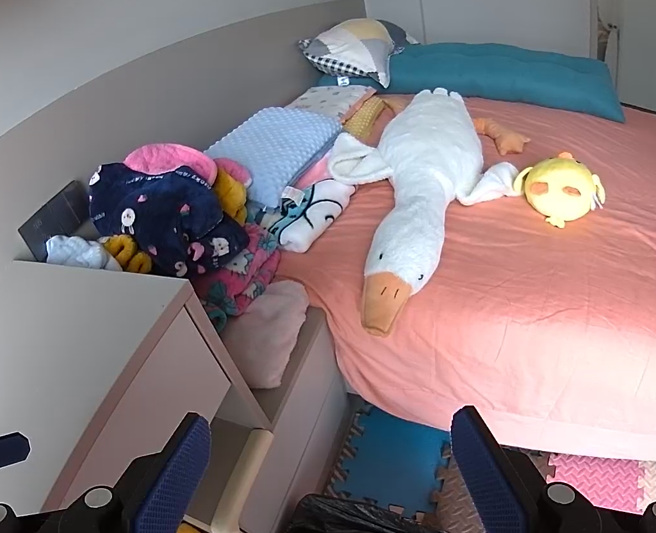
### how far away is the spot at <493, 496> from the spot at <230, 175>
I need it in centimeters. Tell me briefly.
~78 centimetres

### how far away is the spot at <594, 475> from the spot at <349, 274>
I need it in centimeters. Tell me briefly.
~82 centimetres

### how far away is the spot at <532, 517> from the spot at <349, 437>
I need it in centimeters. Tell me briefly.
~101 centimetres

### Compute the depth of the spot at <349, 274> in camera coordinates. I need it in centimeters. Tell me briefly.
77 centimetres.

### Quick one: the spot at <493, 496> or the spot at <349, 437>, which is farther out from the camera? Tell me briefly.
The spot at <349, 437> is farther.

